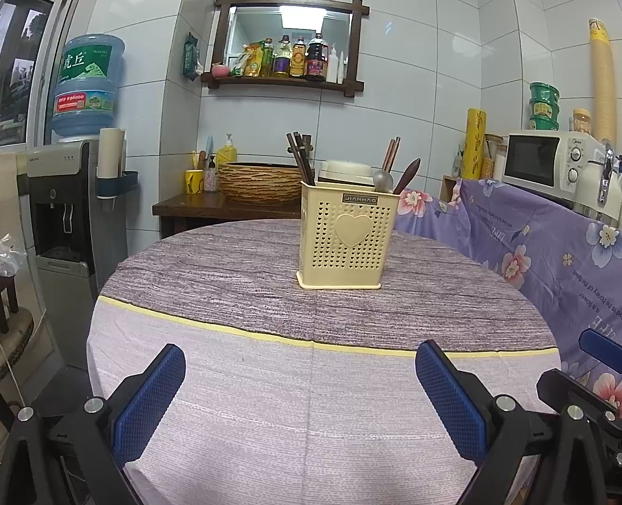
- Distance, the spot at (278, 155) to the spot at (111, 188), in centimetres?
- 80.4 centimetres.
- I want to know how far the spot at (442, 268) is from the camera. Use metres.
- 0.573 metres.
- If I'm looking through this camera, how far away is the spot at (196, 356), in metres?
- 0.262 metres.
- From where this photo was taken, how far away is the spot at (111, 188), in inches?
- 29.8 inches.
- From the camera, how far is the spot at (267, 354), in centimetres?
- 28.2 centimetres.
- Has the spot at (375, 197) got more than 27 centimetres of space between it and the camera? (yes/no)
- Yes.
